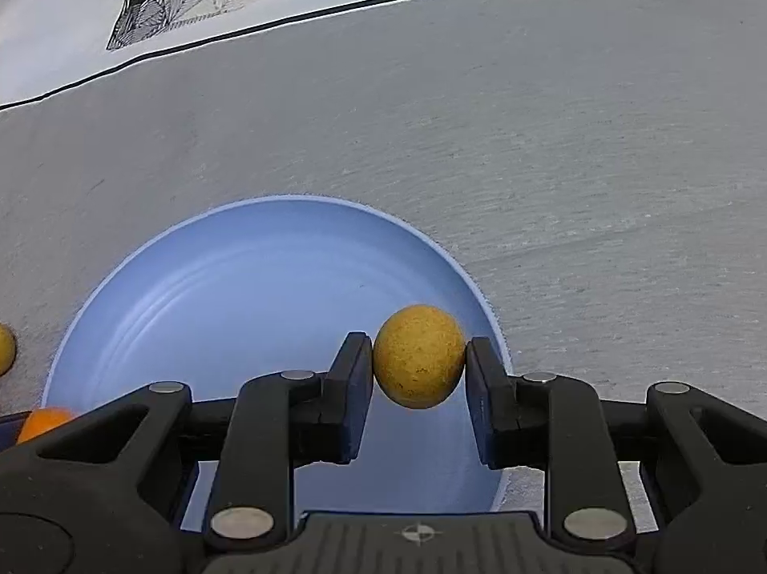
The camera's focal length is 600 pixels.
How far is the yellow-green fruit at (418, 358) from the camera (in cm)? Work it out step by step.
True size ≈ 2.5 cm
Edge pixels: (418, 305), (418, 408)
Apparent size = 408 - 305 = 103 px
Depth = focal length · true size / apparent size = 600 · 2.5 / 103 = 14.6 cm
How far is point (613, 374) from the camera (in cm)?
22.9
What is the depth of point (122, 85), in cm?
37.8
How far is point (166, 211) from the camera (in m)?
0.31
